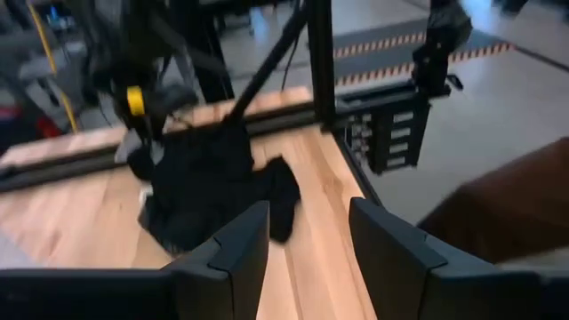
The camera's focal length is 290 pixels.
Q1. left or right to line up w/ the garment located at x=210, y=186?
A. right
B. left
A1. B

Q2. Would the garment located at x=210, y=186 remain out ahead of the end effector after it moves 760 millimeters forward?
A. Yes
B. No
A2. B

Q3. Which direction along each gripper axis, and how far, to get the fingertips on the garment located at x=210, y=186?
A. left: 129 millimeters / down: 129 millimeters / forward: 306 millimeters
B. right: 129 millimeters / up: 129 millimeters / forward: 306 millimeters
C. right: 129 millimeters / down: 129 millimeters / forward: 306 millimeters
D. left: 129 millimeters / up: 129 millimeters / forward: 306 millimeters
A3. A

